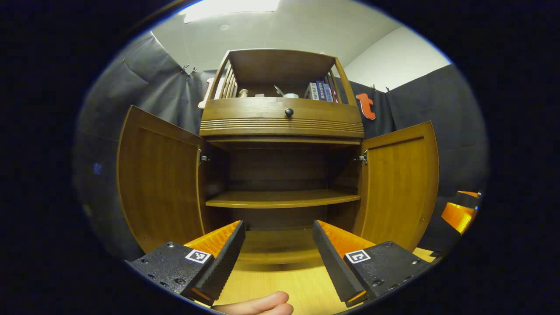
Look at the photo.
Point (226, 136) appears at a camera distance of 39 centimetres.
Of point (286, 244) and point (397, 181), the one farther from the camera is point (286, 244).
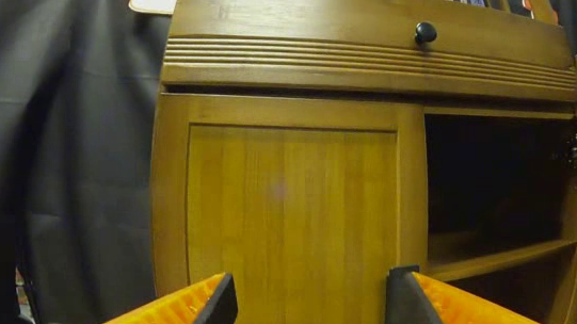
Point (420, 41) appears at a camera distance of 30 centimetres.
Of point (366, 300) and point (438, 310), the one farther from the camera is point (366, 300).
